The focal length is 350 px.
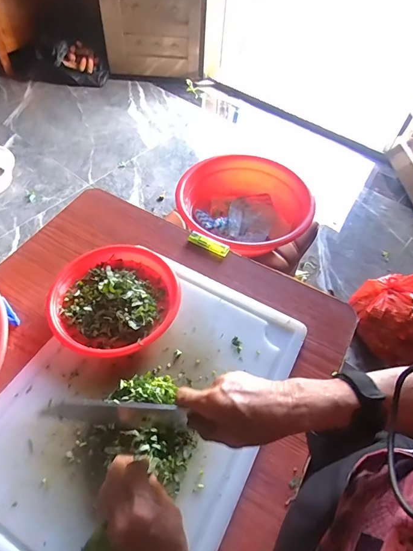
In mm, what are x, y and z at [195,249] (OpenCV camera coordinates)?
(-23, -52, 686)

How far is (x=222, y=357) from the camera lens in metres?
0.547

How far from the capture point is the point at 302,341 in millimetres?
572

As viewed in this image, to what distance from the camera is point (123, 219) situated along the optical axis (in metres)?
0.712

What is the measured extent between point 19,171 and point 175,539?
165.5 cm

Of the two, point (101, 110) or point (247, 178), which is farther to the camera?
point (101, 110)

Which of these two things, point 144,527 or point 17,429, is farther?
point 17,429

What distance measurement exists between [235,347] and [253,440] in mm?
214

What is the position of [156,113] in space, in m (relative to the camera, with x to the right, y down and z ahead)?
(-0.318, -1.019, 2.190)

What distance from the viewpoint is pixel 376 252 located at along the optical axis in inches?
63.92

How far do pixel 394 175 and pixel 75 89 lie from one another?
6.946 ft

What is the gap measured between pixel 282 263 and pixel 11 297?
612mm

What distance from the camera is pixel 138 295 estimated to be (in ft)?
1.845

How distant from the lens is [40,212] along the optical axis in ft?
4.552

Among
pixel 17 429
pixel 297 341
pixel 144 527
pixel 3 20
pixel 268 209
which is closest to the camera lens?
pixel 144 527

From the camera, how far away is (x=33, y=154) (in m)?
1.668

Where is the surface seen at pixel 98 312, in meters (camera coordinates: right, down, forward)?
(-0.167, 0.056, 0.544)

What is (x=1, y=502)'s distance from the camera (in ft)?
1.353

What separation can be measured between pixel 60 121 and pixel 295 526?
206.6cm

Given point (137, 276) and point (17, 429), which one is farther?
point (137, 276)

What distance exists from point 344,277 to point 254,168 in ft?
2.322

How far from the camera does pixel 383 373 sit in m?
0.383

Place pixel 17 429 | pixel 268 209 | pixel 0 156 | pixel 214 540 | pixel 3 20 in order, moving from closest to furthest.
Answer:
pixel 214 540 < pixel 17 429 < pixel 268 209 < pixel 0 156 < pixel 3 20
